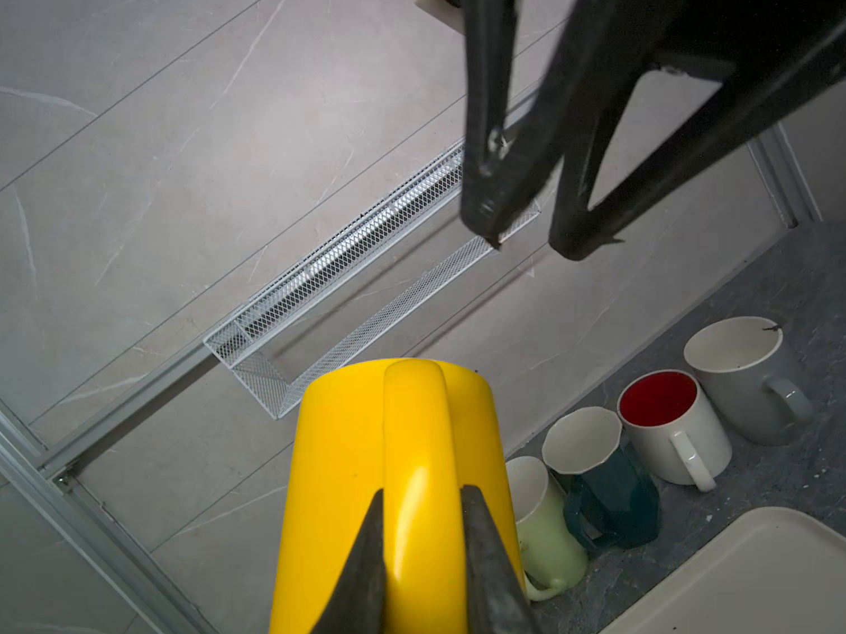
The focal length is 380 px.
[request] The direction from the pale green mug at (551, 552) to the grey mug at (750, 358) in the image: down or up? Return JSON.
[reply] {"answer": "up"}
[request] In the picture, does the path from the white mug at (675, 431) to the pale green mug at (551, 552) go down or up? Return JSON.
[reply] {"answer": "down"}
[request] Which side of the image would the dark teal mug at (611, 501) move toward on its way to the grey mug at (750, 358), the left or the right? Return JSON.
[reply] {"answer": "right"}
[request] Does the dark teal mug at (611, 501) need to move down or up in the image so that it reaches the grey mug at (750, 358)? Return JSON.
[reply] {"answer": "up"}
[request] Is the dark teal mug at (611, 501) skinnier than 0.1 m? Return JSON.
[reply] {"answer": true}
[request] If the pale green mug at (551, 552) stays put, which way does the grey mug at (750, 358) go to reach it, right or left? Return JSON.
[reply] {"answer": "left"}
